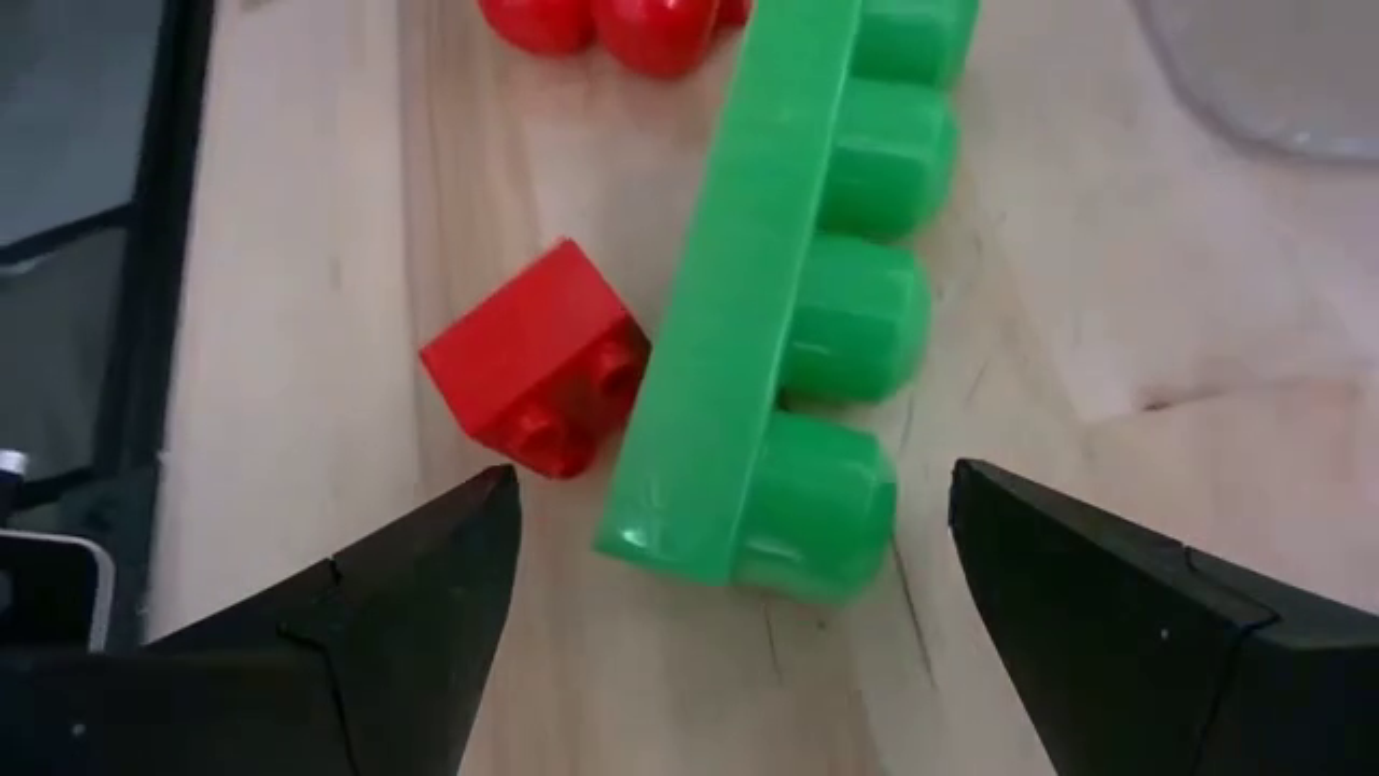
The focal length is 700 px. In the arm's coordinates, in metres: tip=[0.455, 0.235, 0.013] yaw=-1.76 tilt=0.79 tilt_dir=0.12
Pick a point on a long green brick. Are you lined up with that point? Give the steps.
Long green brick: at (787, 305)
Spot straight below the gripper: (754, 499)
Gap right in the image ~ 0.008 m
Gap up in the image ~ 0.025 m
Image right, in the arm's axes = (cos(yaw), sin(yaw)) = (cos(-1.76), sin(-1.76)) = (-0.188, -0.982)
Image up, in the arm's axes = (-sin(yaw), cos(yaw)) = (0.982, -0.188)
Move = gap right * image right + gap up * image up = 0.008 * (-0.188, -0.982) + 0.025 * (0.982, -0.188) = (0.023, -0.013) m
Goal = tip + move = (0.455, 0.235) + (0.023, -0.013) = (0.478, 0.222) m
Distance to move = sqrt(0.023**2 + (-0.013)**2) = 0.026 m
Lined up (within 0.02 m)? 0.026 >= 0.02, so no
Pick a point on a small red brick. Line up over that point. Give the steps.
Small red brick: at (533, 356)
Spot straight below the gripper: (754, 499)
Gap right in the image ~ -0.032 m
Gap up in the image ~ 0.021 m
Image right, in the arm's axes = (cos(yaw), sin(yaw)) = (cos(-1.76), sin(-1.76)) = (-0.188, -0.982)
Image up, in the arm's axes = (-sin(yaw), cos(yaw)) = (0.982, -0.188)
Move = gap right * image right + gap up * image up = -0.032 * (-0.188, -0.982) + 0.021 * (0.982, -0.188) = (0.027, 0.027) m
Goal = tip + move = (0.455, 0.235) + (0.027, 0.027) = (0.482, 0.262) m
Distance to move = sqrt(0.027**2 + 0.027**2) = 0.038 m
Lined up already (within 0.02 m)? 0.038 >= 0.02, so no
